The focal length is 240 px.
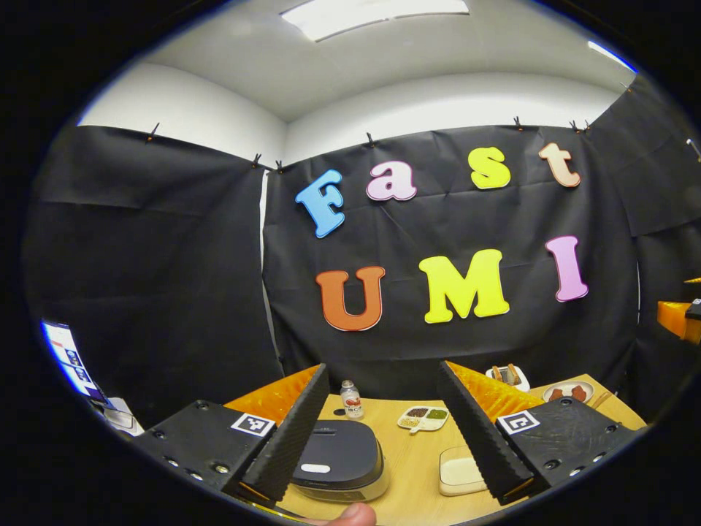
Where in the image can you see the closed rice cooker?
(339, 459)

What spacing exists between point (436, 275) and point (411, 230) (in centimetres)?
23.7

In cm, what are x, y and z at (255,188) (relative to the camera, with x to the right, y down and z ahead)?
(-55.4, -47.3, 118.3)

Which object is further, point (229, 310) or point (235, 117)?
point (235, 117)

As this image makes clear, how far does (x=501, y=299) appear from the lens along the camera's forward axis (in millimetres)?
718

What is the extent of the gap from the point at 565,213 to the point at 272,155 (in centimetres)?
197.7

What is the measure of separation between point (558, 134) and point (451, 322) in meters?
1.27

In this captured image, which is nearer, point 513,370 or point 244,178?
point 513,370

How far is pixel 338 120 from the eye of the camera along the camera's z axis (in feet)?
4.95

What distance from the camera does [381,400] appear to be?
2.436 feet

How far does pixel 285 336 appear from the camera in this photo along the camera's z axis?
0.99 m

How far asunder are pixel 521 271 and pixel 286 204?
1177 mm

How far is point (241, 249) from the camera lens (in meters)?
1.04

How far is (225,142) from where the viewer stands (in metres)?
1.27

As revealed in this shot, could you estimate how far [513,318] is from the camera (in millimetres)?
684

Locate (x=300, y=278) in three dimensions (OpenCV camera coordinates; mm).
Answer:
(-231, 81, 1052)

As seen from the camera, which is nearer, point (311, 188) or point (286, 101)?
point (311, 188)

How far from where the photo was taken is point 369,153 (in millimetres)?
1091
